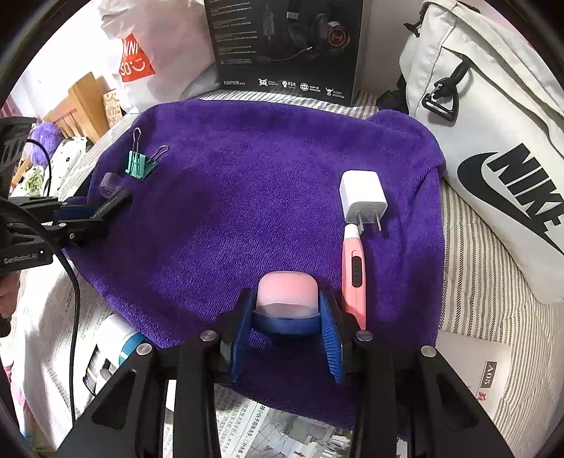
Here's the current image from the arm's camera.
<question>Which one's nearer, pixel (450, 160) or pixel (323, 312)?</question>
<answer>pixel (323, 312)</answer>
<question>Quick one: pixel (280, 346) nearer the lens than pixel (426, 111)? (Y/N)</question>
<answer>Y</answer>
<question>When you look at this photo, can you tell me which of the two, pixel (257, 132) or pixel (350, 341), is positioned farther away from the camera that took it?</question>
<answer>pixel (257, 132)</answer>
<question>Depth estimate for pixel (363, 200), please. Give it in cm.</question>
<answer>approx. 12.9 centimeters</answer>
